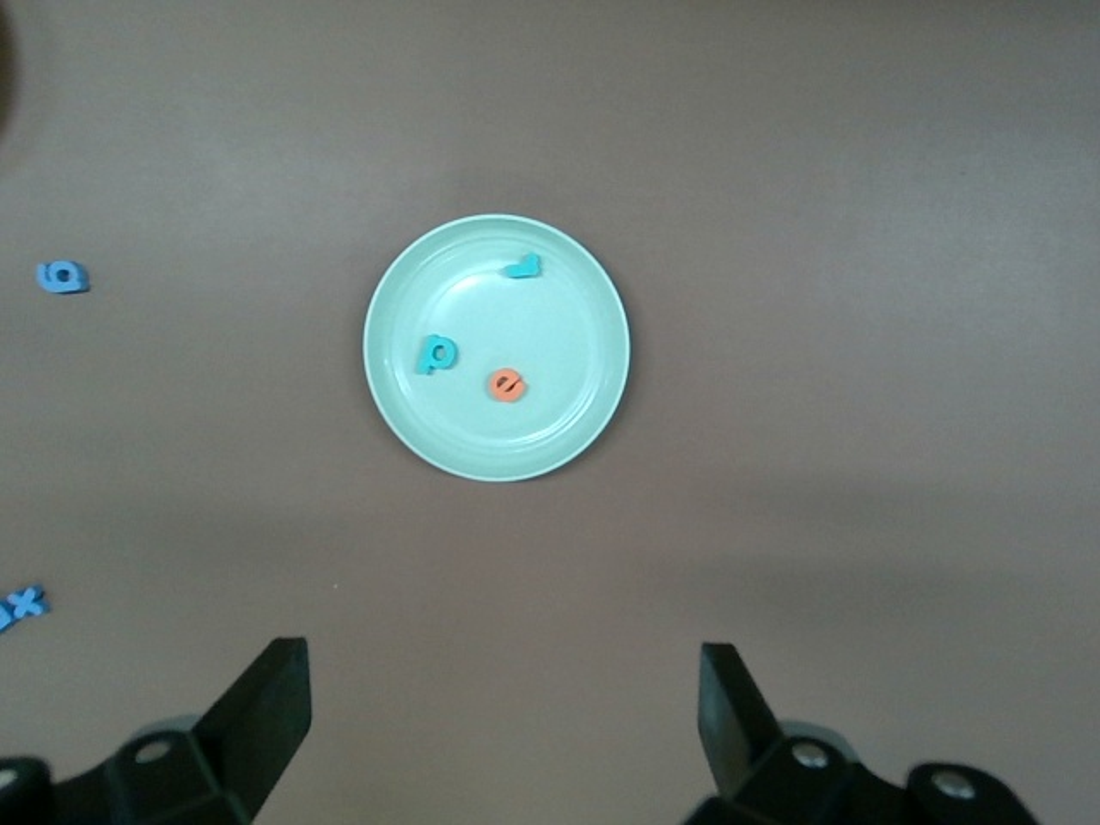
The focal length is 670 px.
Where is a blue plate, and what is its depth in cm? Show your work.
Pixel: (494, 293)
Opposite edges: (496, 215), (496, 480)
Size in the image = 480 − 215 = 265 px
Actual size ≈ 19.7 cm
Distance from the camera = focal length × actual size ÷ size in the image = 670 × 19.7 ÷ 265 = 49.8 cm
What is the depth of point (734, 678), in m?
0.13
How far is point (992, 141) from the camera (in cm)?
48.3
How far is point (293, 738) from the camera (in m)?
0.14
